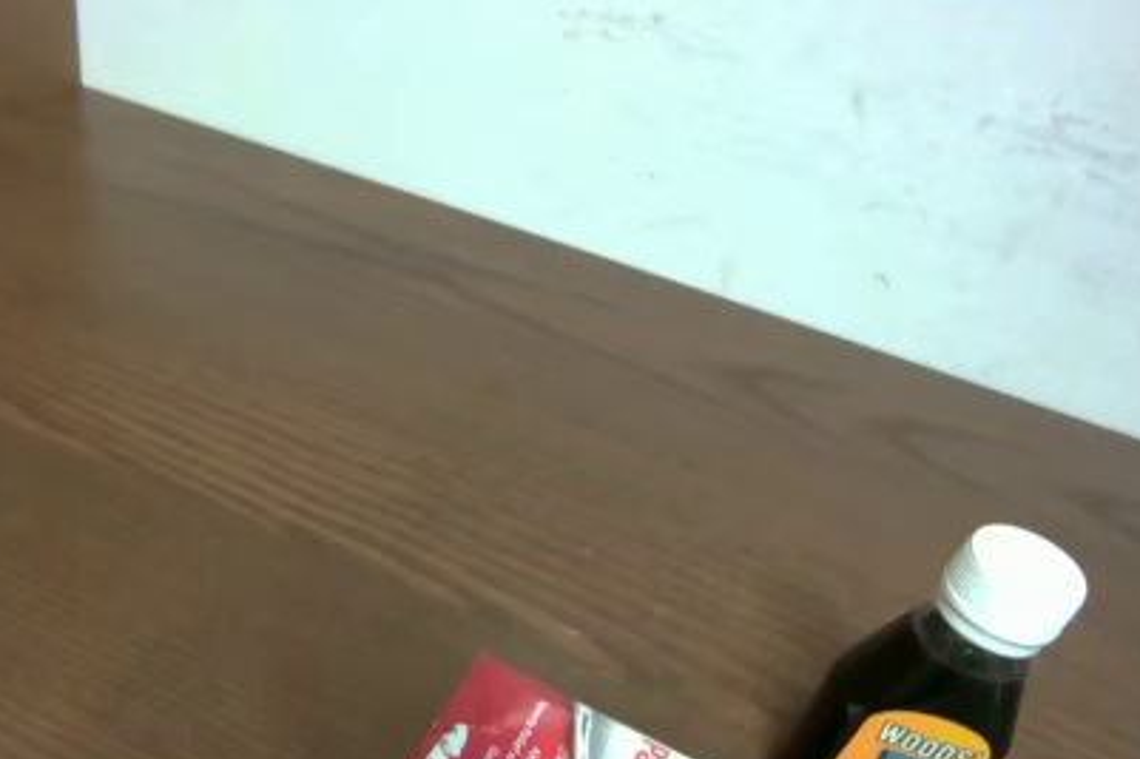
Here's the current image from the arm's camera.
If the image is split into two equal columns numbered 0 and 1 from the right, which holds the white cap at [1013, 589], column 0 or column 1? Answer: column 0
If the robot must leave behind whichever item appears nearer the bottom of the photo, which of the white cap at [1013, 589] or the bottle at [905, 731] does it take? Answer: the white cap
